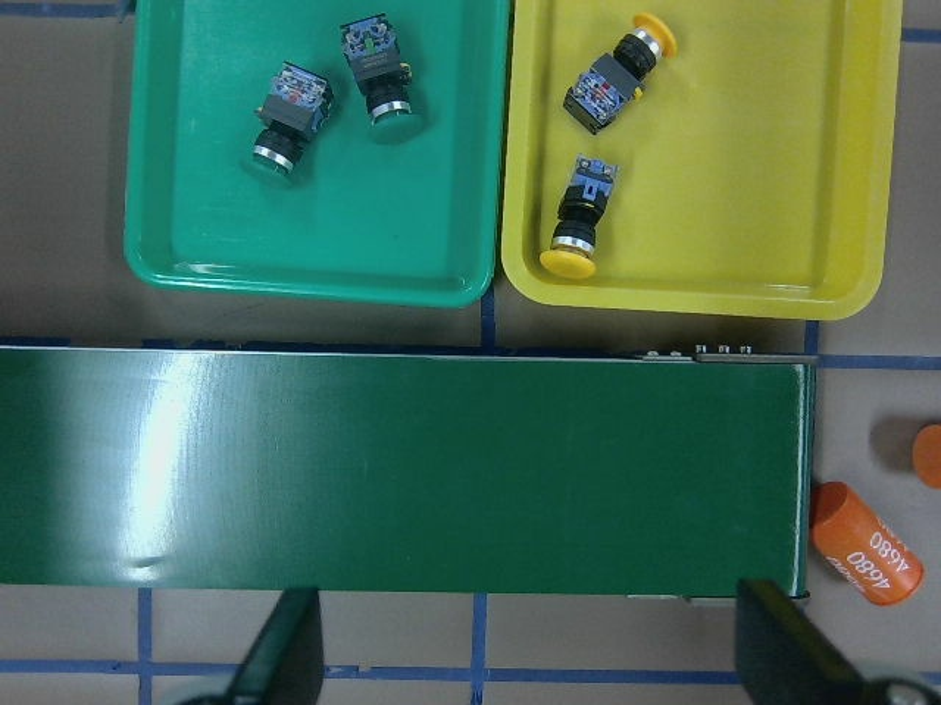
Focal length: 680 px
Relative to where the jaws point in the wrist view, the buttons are 11.3 centimetres up.
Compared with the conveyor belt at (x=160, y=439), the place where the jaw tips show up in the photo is lower.
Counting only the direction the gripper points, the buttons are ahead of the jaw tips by 30.9 centimetres.
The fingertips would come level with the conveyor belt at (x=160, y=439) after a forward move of 26.8 centimetres.
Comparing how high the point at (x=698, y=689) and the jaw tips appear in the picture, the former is lower.
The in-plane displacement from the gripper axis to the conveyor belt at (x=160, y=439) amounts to 20.9 centimetres to the left and 2.7 centimetres down.
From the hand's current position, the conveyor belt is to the left.
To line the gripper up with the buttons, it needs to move 6.0 centimetres to the right.
